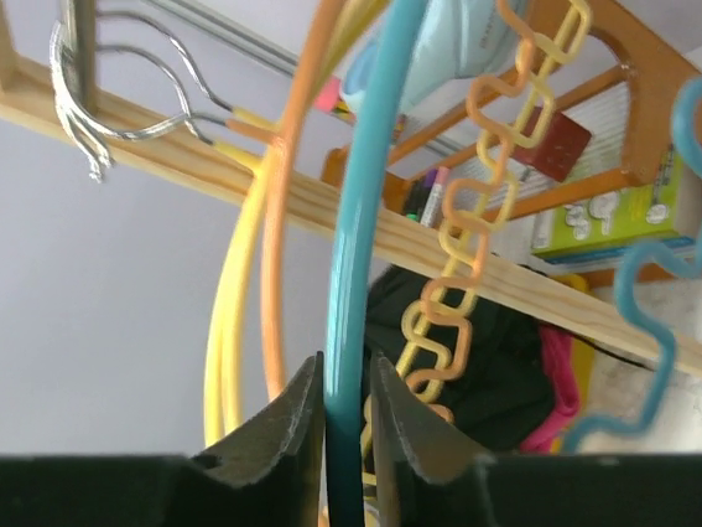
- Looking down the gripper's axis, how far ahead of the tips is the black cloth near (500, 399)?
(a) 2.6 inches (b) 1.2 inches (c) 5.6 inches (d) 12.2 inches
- c
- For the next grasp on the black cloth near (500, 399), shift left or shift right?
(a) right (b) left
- a
